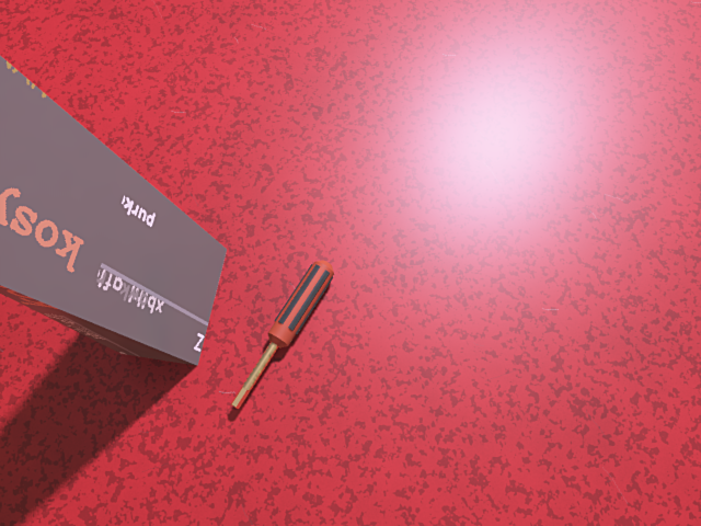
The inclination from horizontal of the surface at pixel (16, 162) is 75 deg.
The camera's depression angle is 69 deg.
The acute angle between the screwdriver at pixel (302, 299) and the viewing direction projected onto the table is 31 deg.
